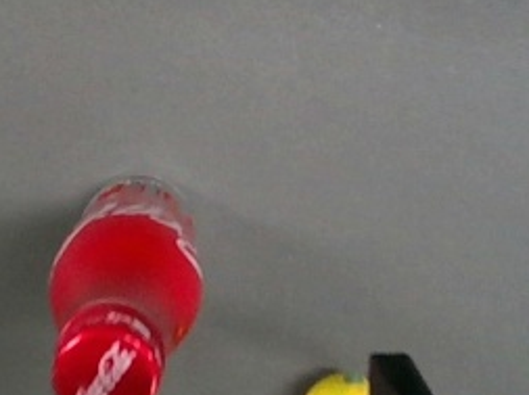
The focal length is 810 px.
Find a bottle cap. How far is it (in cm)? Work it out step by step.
Location: (109, 354)
Edge pixels: (57, 355), (160, 376)
Apparent size = sqrt((160 - 57)^2 + (376 - 355)^2) = 105 px
True size: about 2.6 cm
Distance from the camera = focal length * true size / apparent size = 810 * 2.6 / 105 = 20.1 cm
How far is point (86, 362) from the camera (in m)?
0.199
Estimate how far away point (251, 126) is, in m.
0.380
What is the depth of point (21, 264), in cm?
37.9
